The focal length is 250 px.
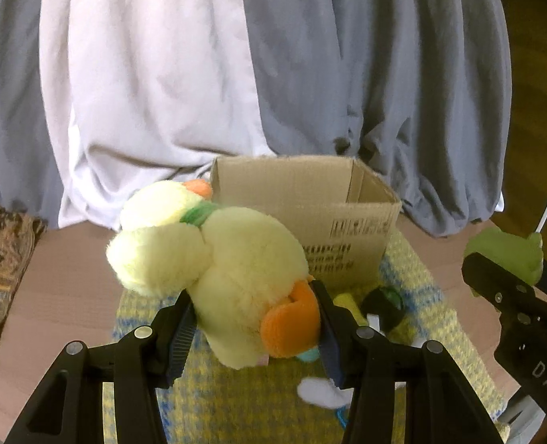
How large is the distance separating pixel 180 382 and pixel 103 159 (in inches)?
15.39

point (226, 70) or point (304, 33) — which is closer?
point (304, 33)

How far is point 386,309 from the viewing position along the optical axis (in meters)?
0.269

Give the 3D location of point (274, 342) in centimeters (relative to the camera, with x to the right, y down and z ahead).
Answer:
(0.1, 4.1, 7.6)

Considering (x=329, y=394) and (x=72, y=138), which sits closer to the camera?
(x=329, y=394)

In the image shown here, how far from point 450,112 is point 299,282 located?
1.717 feet

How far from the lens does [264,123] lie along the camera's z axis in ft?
1.753

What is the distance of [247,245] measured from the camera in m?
0.094

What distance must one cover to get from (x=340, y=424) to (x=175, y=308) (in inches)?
9.61

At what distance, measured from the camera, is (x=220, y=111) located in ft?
1.423

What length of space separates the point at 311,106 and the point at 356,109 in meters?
0.113

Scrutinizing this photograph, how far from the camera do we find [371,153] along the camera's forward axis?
0.548m

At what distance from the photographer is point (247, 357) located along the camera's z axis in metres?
0.092

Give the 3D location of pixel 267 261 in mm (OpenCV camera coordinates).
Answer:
(-2, 15, 93)

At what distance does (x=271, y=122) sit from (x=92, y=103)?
1.233ft

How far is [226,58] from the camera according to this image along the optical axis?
1.364 feet

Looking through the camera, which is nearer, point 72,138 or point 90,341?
point 90,341

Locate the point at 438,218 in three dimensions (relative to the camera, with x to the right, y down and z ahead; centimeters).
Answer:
(38.3, -0.8, 47.8)

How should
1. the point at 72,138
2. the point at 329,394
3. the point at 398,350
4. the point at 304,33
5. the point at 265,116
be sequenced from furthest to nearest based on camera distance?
the point at 265,116, the point at 304,33, the point at 72,138, the point at 329,394, the point at 398,350

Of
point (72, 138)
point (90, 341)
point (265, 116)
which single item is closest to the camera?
point (90, 341)

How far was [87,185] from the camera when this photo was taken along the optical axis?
14.12 inches

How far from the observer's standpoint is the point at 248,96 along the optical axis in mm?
489

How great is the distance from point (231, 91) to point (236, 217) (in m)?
0.440
